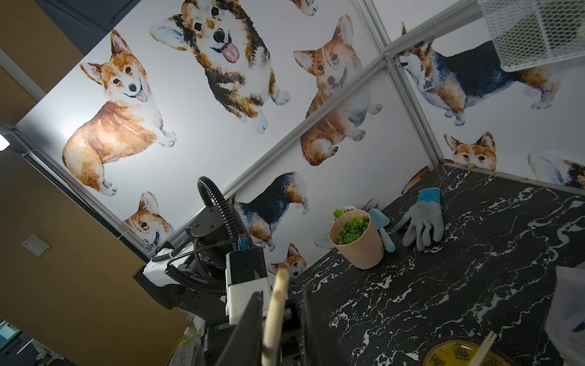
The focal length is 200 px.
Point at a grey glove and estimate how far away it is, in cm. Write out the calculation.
Pixel: (425, 212)
Edges: (408, 245), (439, 202)
Span in pixels = √((439 − 408)² + (245 − 202)²) = 53 px
Actual span ≈ 15.7 cm
Distance = focal length × actual span ÷ span in pixels = 200 × 15.7 ÷ 53 = 59.2 cm
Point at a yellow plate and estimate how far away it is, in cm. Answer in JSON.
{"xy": [454, 352], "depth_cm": 36.3}
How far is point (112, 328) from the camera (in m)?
0.881
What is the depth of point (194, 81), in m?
0.619
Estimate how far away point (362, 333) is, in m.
0.493
